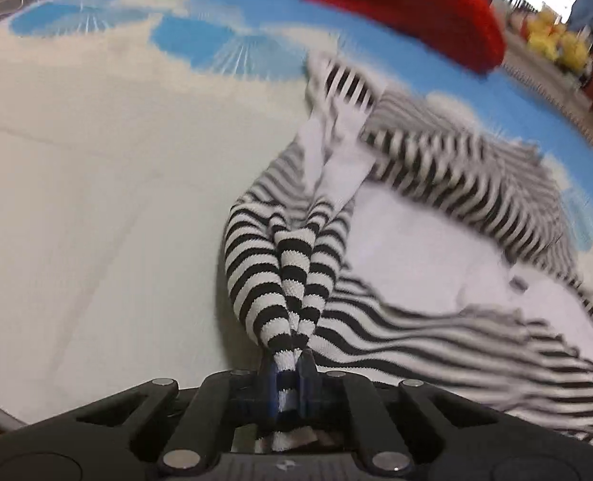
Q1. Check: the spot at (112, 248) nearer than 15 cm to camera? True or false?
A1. False.

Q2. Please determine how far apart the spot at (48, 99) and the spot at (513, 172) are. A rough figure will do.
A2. About 56 cm.

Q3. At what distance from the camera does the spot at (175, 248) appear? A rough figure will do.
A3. I'd say 24 cm.

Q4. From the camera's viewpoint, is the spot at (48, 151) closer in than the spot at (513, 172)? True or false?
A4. True.

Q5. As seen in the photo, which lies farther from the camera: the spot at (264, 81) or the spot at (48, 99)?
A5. The spot at (264, 81) is the more distant one.

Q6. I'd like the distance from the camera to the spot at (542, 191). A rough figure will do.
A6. Somewhere near 40 cm.

